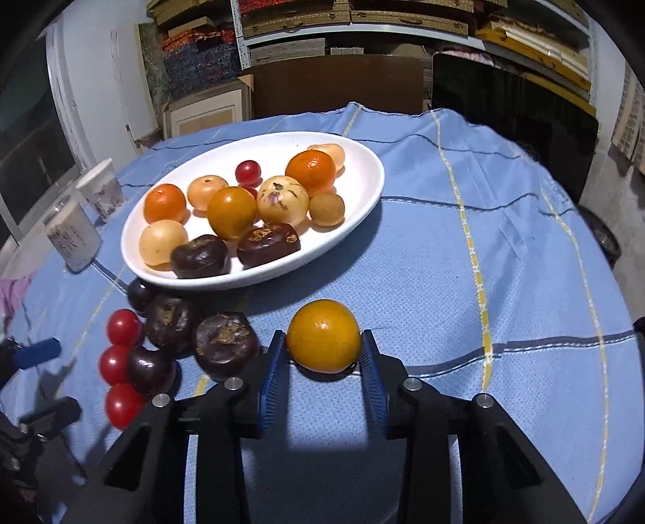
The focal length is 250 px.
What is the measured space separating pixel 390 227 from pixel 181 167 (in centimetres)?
26.2

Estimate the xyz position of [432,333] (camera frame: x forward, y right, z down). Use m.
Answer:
(0.134, 0.064, 0.035)

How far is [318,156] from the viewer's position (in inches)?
7.71

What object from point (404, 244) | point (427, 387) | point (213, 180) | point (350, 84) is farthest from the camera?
point (350, 84)

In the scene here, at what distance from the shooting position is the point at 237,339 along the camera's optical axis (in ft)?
0.406

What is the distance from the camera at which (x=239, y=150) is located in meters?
0.286

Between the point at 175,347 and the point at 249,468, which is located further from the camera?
the point at 175,347

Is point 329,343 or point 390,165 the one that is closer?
point 329,343

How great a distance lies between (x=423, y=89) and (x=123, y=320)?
4.110 ft

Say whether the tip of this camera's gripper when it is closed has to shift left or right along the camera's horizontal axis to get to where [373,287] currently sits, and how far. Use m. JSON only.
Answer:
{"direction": "right", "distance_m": 0.031}

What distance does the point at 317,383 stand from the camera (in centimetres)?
12.4

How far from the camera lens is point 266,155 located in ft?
0.947

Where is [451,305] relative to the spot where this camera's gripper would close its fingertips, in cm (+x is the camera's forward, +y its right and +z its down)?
(1.5, 8.1, -1.7)

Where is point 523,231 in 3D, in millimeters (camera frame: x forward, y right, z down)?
(154, 164, -36)

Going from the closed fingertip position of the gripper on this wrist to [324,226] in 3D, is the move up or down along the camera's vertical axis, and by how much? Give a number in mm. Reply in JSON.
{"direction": "up", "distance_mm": 73}

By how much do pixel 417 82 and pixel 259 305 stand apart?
1.184 meters

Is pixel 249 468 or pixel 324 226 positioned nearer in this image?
pixel 249 468

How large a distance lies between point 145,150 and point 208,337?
1623mm

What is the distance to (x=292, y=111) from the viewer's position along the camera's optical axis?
40.54 inches

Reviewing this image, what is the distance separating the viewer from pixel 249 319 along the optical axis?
0.153 metres

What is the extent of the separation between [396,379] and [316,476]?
6.7 cm

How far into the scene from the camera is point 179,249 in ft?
0.497

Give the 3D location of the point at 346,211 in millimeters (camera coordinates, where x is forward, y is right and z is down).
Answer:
(194, 18, -51)

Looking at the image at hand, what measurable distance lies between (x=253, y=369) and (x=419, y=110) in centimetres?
123.0

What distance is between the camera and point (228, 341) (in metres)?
0.122

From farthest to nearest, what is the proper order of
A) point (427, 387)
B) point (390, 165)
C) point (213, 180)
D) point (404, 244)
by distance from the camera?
point (390, 165), point (213, 180), point (404, 244), point (427, 387)

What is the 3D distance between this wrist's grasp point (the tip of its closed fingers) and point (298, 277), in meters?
0.058
